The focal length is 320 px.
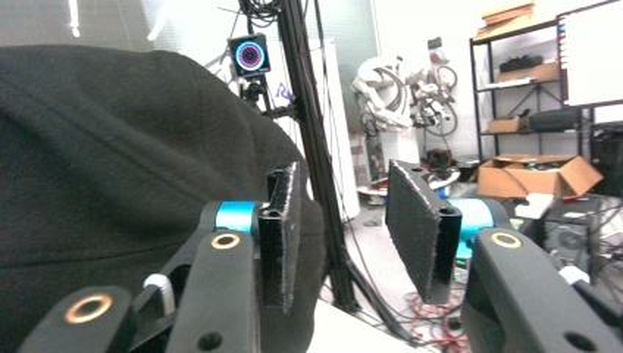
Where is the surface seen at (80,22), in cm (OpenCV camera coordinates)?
(-161.3, -107.7, 221.1)

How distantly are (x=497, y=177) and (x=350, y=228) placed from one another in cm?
113.4

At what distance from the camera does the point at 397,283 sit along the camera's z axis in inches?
68.74

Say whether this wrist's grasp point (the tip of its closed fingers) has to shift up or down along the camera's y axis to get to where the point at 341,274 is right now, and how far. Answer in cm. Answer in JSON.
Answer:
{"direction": "down", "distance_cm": 42.7}

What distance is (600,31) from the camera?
1159 millimetres

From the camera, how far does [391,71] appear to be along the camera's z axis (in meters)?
2.766

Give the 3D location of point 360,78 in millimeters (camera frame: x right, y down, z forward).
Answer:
(426, -839, 2722)

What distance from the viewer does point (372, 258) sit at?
205.0cm

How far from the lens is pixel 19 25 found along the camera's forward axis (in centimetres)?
204.6

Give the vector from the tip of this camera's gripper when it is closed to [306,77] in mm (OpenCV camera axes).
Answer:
(-27, -404, 1153)

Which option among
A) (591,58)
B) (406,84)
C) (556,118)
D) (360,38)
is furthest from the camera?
(360,38)

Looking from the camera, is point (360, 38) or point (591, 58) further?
point (360, 38)

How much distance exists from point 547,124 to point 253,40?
232.6cm

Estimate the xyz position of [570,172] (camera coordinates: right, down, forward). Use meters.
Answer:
(1.639, -0.027, 1.995)

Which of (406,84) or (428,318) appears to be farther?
(406,84)

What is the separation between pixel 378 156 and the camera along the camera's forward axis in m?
3.020

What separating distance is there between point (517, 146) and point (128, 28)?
332.9 centimetres

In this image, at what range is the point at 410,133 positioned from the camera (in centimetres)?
294.3

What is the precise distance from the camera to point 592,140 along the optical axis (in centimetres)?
211.9

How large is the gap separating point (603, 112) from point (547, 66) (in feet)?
1.617

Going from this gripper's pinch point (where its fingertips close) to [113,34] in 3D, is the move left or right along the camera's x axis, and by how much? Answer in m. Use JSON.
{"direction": "left", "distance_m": 1.448}

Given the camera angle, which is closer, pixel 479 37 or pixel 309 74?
pixel 309 74

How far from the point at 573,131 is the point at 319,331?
2781 millimetres

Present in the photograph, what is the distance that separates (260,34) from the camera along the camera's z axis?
1.088 meters

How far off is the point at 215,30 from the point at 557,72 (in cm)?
268.4

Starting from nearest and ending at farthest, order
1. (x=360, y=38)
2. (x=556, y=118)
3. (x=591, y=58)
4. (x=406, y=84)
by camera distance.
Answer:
(x=591, y=58) → (x=556, y=118) → (x=406, y=84) → (x=360, y=38)

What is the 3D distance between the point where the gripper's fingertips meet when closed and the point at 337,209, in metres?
1.280
